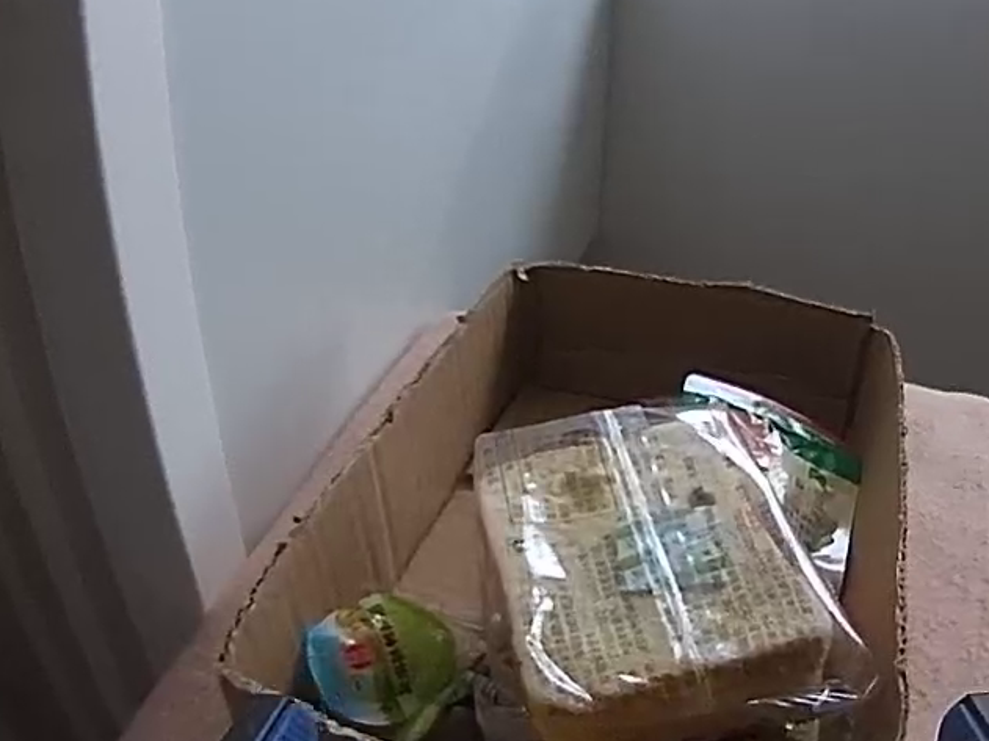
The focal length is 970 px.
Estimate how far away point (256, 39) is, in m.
0.286
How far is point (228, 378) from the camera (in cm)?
31.8
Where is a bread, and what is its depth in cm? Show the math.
Position in the image: (659, 605)
Endpoints: (495, 612), (794, 541)
Size in the image = √((794 - 495)² + (612 - 541)²) = 307 px
Physical size ≈ 8.2 cm
Depth = focal length × physical size / size in the image = 970 × 8.2 / 307 = 25.9 cm
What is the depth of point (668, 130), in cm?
83.4
